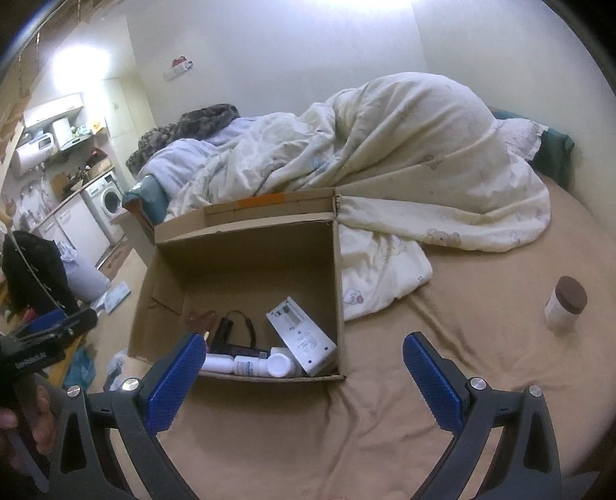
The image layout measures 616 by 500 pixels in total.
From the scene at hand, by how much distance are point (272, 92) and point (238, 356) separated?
66.31 inches

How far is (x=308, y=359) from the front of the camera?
0.25 meters

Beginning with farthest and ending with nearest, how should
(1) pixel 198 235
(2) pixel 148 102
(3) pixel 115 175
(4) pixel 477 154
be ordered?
1. (3) pixel 115 175
2. (2) pixel 148 102
3. (4) pixel 477 154
4. (1) pixel 198 235

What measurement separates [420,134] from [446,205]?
15.1cm

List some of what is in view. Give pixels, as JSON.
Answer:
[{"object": "jar", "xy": [565, 306]}]

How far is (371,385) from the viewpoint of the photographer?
257 mm

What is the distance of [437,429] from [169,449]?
0.34 meters

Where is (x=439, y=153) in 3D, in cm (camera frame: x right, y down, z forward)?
(25.6, -21.8, 36.5)

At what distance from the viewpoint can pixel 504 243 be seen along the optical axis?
329 mm

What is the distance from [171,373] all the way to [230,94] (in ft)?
5.94

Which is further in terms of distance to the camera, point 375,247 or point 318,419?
point 375,247

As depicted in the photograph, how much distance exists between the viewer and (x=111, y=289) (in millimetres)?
1424

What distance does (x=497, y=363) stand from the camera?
0.21 metres

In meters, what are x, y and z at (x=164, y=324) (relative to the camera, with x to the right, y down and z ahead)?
(-0.229, 0.094, 0.326)

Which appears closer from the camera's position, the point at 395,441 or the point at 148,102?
the point at 395,441

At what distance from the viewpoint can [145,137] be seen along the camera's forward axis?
800mm

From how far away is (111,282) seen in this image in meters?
1.53

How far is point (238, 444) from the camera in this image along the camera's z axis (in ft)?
0.73
